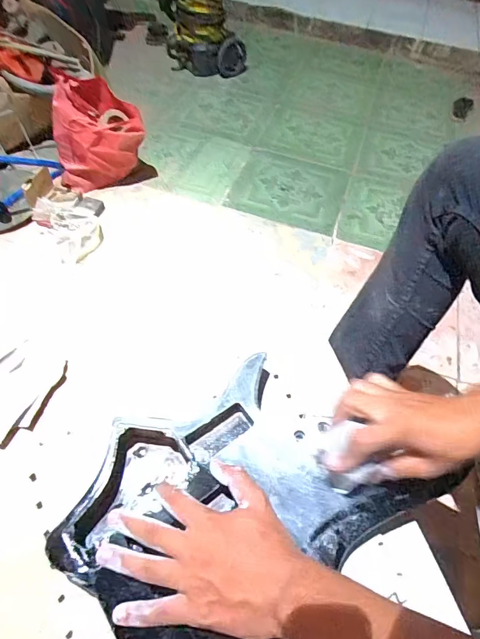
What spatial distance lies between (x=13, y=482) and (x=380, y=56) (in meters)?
2.335

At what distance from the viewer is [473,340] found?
106.5cm

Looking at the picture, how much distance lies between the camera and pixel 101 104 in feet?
3.923

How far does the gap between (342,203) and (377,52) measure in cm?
117.5

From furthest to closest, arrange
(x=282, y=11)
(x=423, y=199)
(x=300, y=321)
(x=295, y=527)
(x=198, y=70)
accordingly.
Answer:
(x=282, y=11) → (x=198, y=70) → (x=300, y=321) → (x=423, y=199) → (x=295, y=527)

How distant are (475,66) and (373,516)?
90.37 inches

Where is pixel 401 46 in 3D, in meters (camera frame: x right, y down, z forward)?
(0.807, -1.370, 1.965)

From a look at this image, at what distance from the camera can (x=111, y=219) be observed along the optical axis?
4.012 ft

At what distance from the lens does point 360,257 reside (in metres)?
1.230

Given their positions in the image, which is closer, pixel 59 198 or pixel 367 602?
pixel 367 602

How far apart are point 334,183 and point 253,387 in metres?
1.210

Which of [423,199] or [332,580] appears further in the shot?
[423,199]

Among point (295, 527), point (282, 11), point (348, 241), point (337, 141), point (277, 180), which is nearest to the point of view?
point (295, 527)

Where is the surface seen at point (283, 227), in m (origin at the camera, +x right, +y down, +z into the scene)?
(0.142, -0.298, 1.275)

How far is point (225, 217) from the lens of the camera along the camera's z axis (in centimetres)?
127.9

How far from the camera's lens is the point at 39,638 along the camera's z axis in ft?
1.160

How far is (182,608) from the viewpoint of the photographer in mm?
316

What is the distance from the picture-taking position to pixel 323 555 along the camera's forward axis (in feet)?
1.212

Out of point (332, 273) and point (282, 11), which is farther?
point (282, 11)

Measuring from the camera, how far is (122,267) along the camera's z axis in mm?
1142

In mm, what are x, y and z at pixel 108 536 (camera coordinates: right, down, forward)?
(-119, 196, 355)

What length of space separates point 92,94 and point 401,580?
1.336 meters

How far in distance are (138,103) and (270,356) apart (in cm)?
124.2
